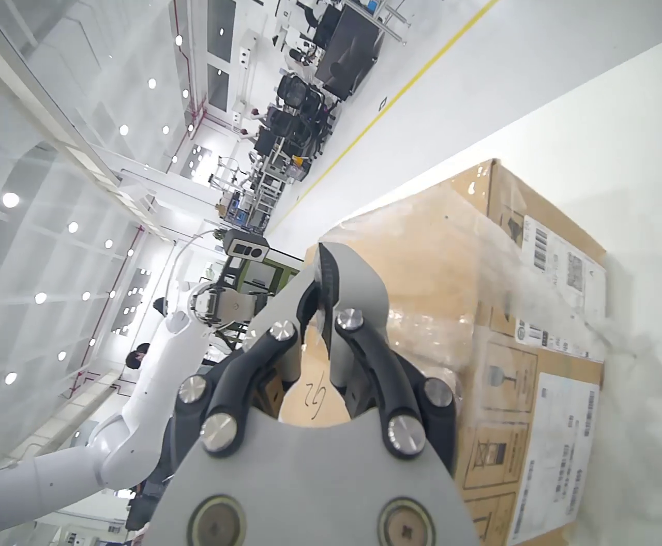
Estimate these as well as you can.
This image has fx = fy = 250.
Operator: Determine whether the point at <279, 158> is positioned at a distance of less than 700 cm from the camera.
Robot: Yes
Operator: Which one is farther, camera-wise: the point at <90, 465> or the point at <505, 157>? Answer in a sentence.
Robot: The point at <90, 465> is farther.
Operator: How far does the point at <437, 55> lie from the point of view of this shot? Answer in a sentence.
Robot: It's 193.8 cm away.
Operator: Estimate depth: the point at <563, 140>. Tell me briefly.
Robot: 24.8 cm, roughly.
